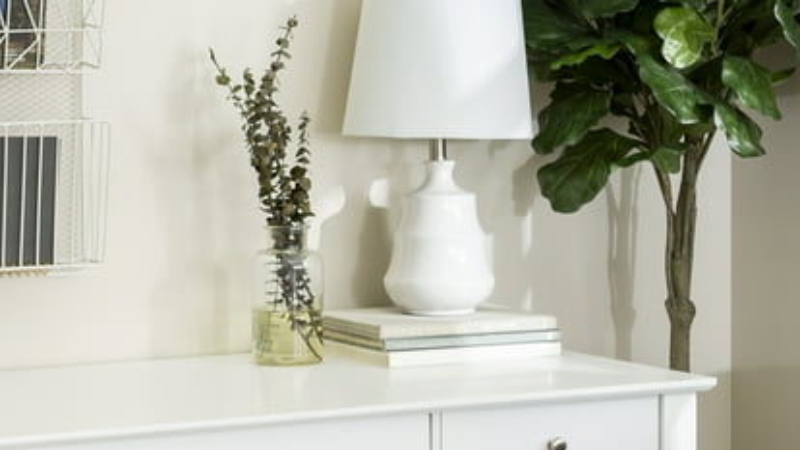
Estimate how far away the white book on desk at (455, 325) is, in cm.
519.7
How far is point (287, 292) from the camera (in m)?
5.170
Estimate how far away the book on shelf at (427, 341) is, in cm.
518.2
